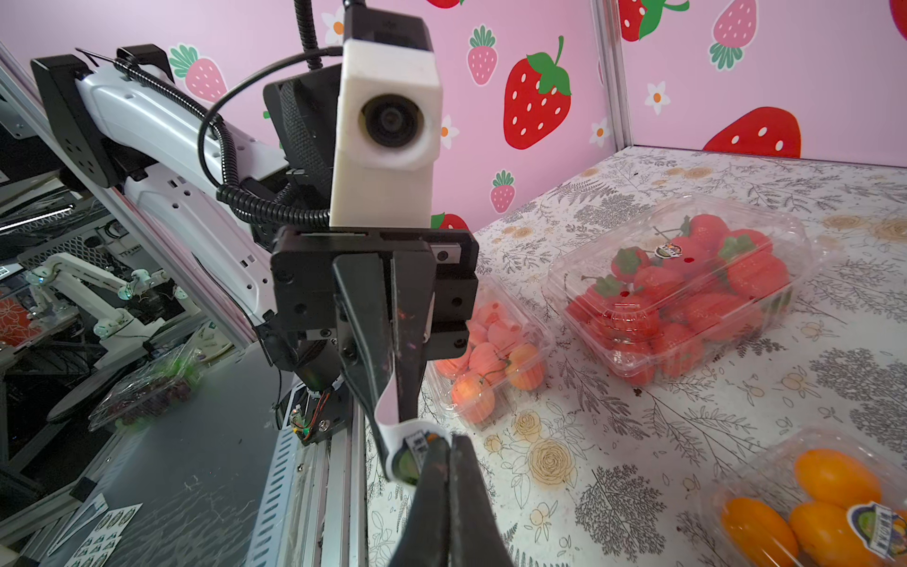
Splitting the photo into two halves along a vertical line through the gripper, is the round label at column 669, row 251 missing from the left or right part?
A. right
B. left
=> B
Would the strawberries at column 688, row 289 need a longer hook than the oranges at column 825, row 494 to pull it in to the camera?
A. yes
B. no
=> A
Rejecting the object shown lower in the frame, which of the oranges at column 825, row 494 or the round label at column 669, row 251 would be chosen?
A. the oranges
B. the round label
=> B
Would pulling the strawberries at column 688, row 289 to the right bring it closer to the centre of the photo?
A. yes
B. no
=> B
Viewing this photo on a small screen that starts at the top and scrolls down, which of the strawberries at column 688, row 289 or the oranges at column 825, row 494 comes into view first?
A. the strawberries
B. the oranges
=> A
